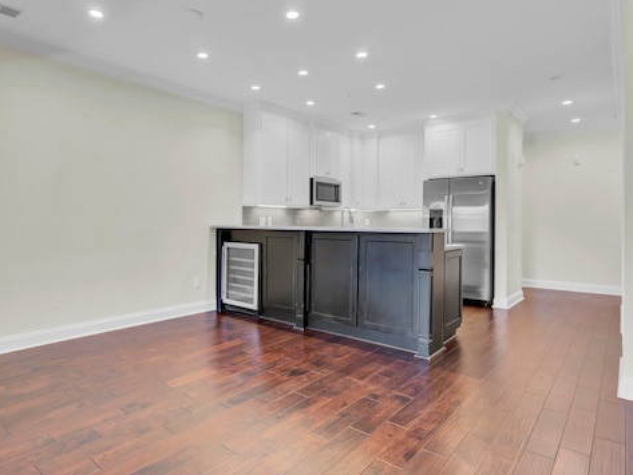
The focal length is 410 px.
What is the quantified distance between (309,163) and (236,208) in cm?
145

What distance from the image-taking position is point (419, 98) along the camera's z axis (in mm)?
5134

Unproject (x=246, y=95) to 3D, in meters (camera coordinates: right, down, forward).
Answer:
(-0.87, -1.74, 4.91)

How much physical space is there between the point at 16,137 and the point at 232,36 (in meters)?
2.03

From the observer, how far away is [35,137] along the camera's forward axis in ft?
11.0

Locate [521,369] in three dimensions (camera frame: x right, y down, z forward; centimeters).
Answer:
(154, 101, 332)

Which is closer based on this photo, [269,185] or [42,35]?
[42,35]

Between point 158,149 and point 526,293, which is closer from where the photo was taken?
point 158,149

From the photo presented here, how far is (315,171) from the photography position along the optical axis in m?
6.26

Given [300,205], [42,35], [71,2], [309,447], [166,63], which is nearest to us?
[309,447]

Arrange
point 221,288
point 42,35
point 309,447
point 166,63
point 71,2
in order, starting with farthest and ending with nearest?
point 221,288 > point 166,63 > point 42,35 > point 71,2 > point 309,447

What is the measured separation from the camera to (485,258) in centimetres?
575

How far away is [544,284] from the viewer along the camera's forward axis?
7414 mm

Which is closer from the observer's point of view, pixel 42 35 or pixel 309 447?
pixel 309 447

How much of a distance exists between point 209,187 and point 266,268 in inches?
50.1

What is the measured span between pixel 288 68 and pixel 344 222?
3693mm

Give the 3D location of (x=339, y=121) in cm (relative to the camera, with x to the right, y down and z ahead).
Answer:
(33, -181, 636)

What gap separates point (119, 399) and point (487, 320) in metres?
4.07

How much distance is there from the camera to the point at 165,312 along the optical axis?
4459 mm

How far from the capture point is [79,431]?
2.08 m

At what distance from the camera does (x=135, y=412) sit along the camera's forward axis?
2318mm

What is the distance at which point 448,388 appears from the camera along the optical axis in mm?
2875

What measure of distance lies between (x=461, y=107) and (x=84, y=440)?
551 centimetres
